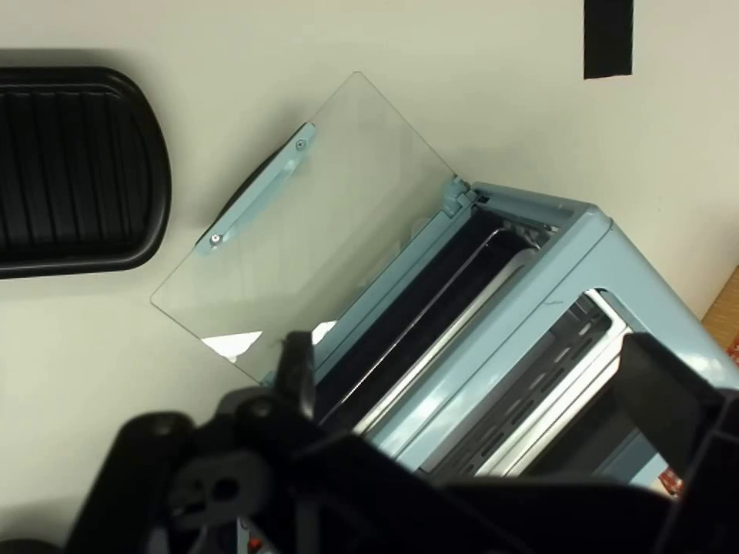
Prompt: Under 30 inches from the camera, the oven located at (503, 331)? Write 'absent' for anything that's not in the picture.
Response: yes

Prompt: How much distance separates the camera from the lowered door located at (321, 231)? Reply in plain English. Write 'absent' for anything that's not in the picture.
Response: The lowered door located at (321, 231) sits about 19.7 inches away.

